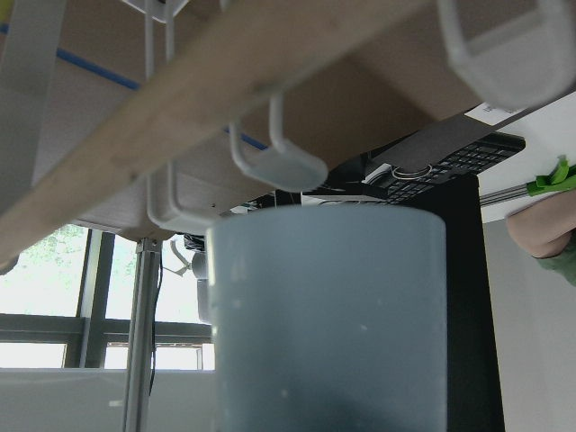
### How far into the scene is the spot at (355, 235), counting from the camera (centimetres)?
11.2 centimetres.

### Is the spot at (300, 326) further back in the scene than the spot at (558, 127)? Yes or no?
No.

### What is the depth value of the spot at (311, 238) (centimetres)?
11.1 centimetres.

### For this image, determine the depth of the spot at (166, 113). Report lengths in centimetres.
6.5 centimetres.

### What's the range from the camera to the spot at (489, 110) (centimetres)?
43.7 centimetres.

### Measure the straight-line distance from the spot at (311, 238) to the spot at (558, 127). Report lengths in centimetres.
63.8 centimetres.

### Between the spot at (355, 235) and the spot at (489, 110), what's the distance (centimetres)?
39.5 centimetres.

